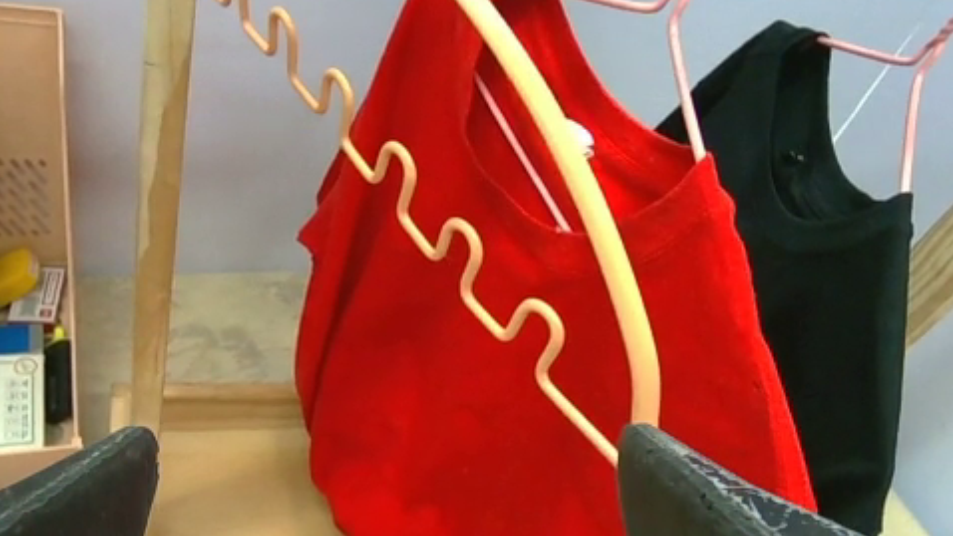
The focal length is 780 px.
Measure the gap from the fingertips to the black shirt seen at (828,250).
A: 235 millimetres
B: 341 millimetres
Answer: B
